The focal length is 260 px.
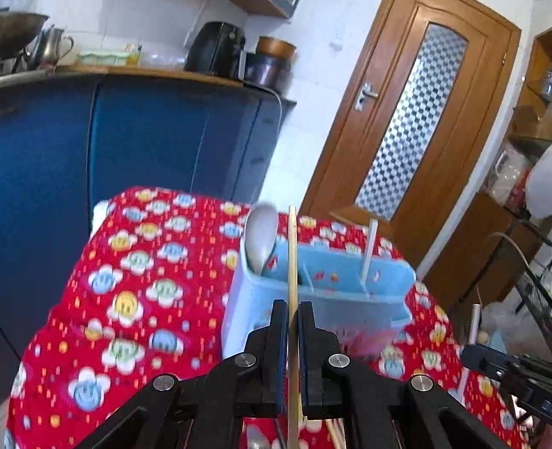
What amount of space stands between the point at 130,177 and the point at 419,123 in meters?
1.433

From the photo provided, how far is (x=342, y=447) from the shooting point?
0.163 meters

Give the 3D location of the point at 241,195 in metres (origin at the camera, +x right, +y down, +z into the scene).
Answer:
(-0.200, -0.170, 1.521)

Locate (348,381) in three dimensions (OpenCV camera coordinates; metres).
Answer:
(0.021, 0.046, 0.065)

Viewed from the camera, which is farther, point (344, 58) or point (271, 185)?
point (271, 185)

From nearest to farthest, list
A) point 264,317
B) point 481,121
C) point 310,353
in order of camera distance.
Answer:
point 310,353, point 264,317, point 481,121

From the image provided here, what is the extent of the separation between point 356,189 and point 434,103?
718 millimetres

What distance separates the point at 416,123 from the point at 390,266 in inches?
53.46

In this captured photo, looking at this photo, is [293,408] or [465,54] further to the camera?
[465,54]

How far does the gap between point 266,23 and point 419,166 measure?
1324mm

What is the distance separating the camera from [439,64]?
1.093 meters

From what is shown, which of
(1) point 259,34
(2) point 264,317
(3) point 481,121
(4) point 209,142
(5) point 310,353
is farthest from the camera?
(1) point 259,34

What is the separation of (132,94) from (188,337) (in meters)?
0.599

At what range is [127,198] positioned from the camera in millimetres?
405

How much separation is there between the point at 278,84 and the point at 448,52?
102.8 centimetres

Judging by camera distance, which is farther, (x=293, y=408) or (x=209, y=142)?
(x=209, y=142)

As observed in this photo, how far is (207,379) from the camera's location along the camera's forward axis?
0.225 ft

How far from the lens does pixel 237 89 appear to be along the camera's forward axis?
3.095 ft

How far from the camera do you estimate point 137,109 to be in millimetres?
581

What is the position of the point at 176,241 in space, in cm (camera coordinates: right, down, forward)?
(-14.1, 2.3, 35.6)

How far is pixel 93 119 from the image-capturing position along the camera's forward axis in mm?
474

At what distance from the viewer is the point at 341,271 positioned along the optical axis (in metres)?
0.262

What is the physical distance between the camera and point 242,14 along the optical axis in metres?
1.312
